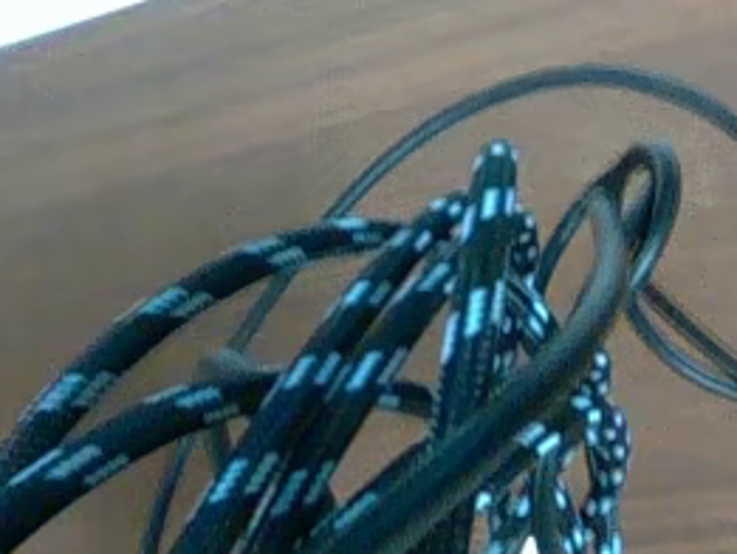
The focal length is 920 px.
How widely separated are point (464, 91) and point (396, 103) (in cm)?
3.8

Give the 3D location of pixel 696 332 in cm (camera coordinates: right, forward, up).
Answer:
(14.3, 39.5, -2.4)

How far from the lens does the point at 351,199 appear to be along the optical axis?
0.494 m

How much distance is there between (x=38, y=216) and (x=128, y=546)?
22.9 cm

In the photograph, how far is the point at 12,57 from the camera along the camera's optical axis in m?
0.654

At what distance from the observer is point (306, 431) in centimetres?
10.2

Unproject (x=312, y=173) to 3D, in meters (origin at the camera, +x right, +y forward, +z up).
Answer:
(-0.031, 0.512, 0.056)

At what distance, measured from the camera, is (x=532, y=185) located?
46.0cm

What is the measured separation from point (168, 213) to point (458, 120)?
17.4 cm

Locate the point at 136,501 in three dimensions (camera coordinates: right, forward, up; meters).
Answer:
(-0.114, 0.448, -0.111)

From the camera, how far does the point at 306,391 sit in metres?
0.103

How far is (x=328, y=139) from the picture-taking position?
51.9 centimetres

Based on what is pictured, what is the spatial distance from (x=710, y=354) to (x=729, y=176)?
0.298ft

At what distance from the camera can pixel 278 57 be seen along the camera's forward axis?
0.565 meters

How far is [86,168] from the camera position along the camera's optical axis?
575 millimetres

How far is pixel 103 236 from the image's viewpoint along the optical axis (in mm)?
542

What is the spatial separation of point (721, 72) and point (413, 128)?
158 mm
